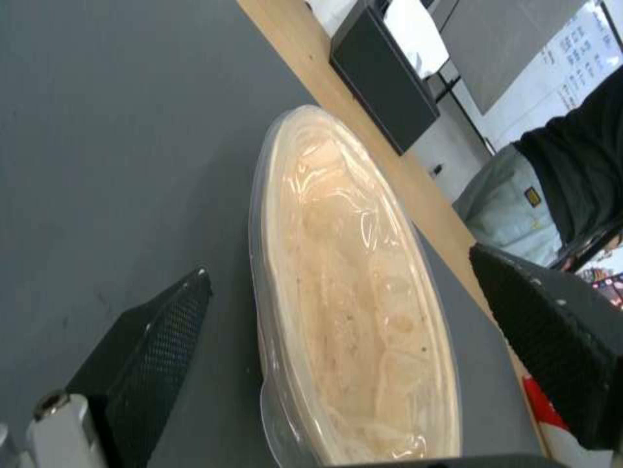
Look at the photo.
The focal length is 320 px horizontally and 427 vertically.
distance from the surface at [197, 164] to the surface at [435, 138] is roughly 2.83 meters
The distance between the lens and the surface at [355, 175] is 0.24 meters.
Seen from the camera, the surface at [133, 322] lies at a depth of 0.09 meters.
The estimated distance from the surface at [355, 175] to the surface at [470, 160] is 2.94 meters.
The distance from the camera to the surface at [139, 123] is 0.19 meters.
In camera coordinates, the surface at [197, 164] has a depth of 0.21 meters.
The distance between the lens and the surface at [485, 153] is 2.74 meters.
